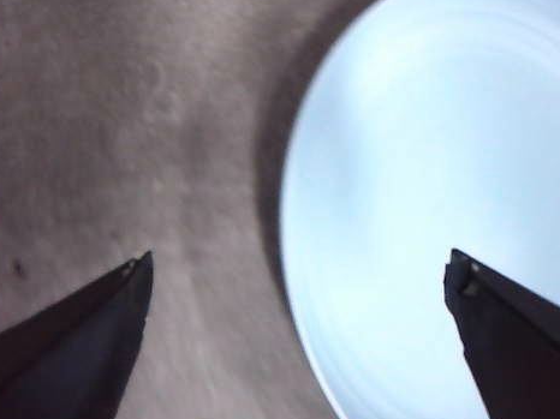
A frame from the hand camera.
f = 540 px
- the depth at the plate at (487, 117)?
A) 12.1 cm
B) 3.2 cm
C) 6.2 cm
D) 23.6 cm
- D
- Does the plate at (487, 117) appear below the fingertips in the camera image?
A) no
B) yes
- A
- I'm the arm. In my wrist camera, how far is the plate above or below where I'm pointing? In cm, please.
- 0.6 cm up
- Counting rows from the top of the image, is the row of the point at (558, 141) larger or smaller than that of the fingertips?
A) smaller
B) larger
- A
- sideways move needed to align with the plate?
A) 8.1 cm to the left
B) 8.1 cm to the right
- B
